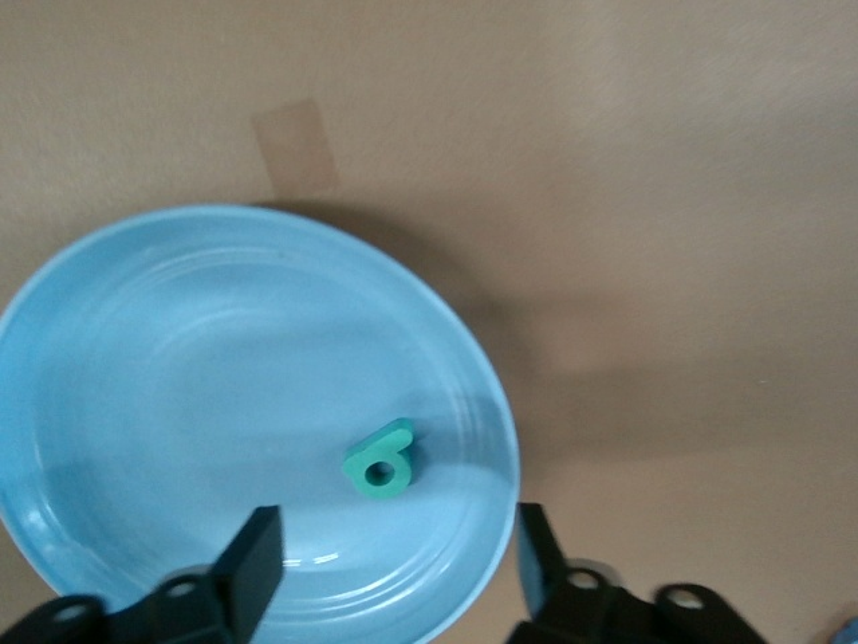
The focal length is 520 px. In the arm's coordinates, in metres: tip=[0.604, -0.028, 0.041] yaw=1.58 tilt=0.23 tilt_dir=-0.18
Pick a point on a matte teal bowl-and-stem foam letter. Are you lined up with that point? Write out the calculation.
Matte teal bowl-and-stem foam letter: at (382, 460)
Going straight down, the gripper lands at: (410, 457)
Error right in the image ≈ -0.011 m
Error up in the image ≈ -0.001 m
Image right, in the arm's axes = (cos(yaw), sin(yaw)) = (cos(1.58), sin(1.58)) = (-0.009, 1.000)
Image up, in the arm's axes = (-sin(yaw), cos(yaw)) = (-1.000, -0.009)
Move = error right * image right + error up * image up = -0.011 * (-0.009, 1.000) + (-0.001) * (-1.000, -0.009) = (0.001, -0.011) m
Goal = tip + move = (0.604, -0.028) + (0.001, -0.011) = (0.605, -0.039) m
Length of the move = sqrt(0.001^2 + (-0.011)^2) = 0.011 m
Lined up (within 0.02 m)? 0.011 < 0.02, so yes
